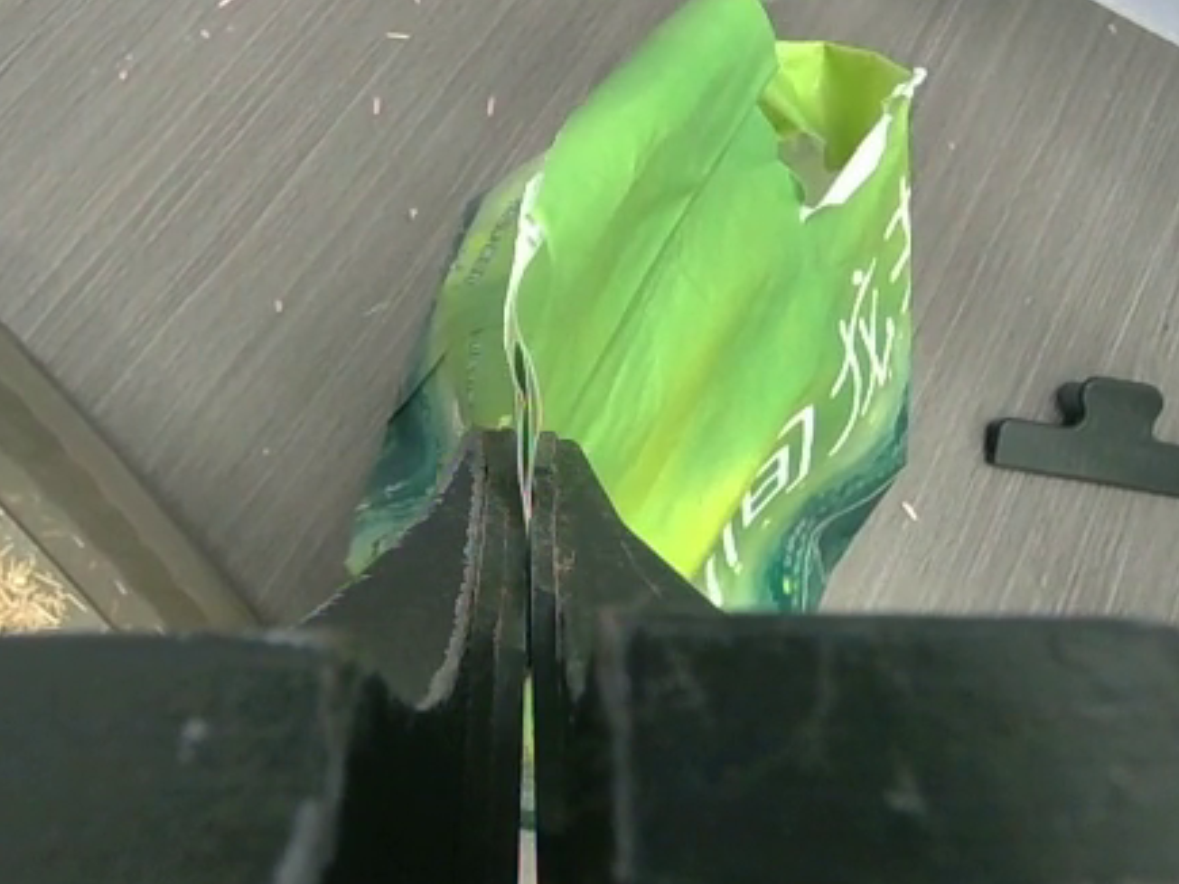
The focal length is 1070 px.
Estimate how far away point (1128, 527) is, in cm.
44.2
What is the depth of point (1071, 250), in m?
0.490
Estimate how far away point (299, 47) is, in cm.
49.6
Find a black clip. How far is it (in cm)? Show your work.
Pixel: (1101, 446)
Endpoints: (1101, 485), (1119, 381)
Size in pixels = √((1119 − 1101)² + (485 − 381)²) = 106 px
Physical size ≈ 4.4 cm
Distance = focal length × physical size / size in pixels = 1070 × 4.4 / 106 = 44.4 cm
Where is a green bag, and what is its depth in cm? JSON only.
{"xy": [673, 296], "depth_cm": 18.5}
